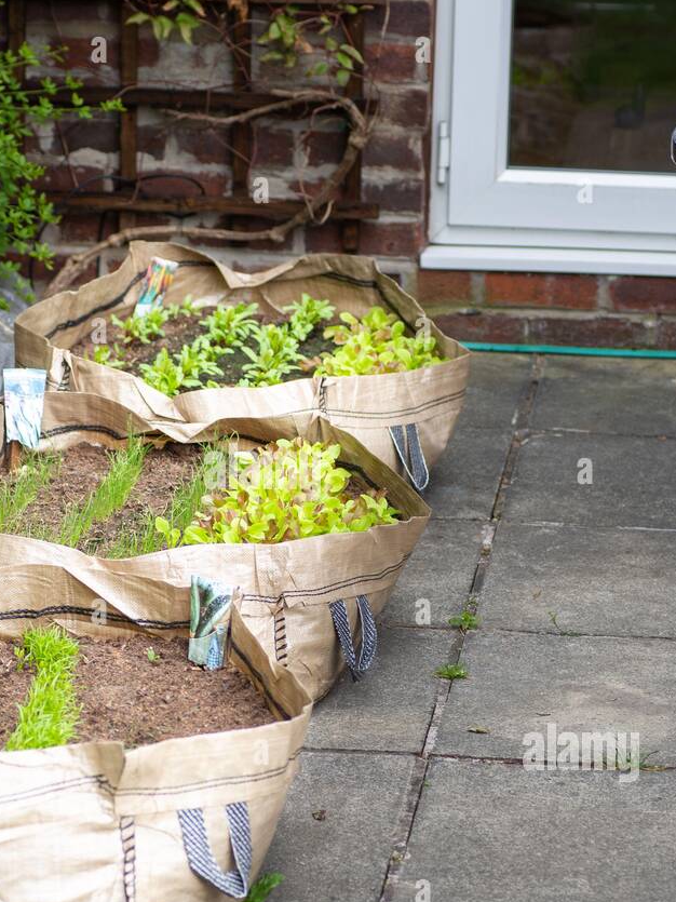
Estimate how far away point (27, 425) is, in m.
4.203
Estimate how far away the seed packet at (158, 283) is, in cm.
508.6
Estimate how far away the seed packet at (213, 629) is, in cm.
324.6
